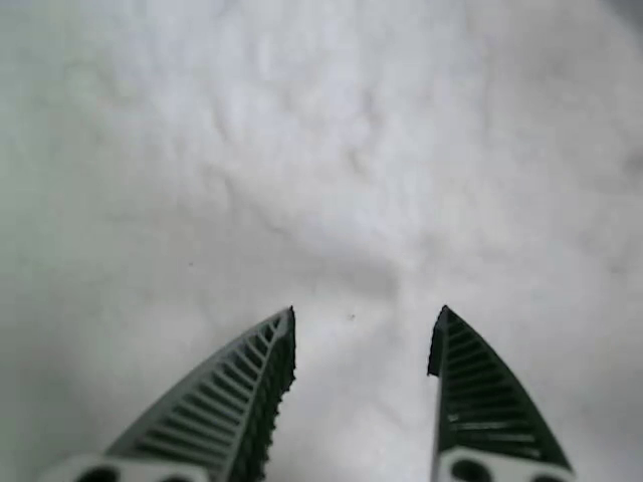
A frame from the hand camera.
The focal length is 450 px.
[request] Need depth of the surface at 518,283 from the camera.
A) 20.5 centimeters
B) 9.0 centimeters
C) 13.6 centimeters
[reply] C
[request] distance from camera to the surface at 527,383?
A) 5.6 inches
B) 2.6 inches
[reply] A
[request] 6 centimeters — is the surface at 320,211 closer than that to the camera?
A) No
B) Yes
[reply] A
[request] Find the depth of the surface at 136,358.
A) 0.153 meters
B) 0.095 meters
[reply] A
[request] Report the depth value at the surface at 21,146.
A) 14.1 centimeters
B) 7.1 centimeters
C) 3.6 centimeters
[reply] A
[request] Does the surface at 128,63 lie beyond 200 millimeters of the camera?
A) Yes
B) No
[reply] B
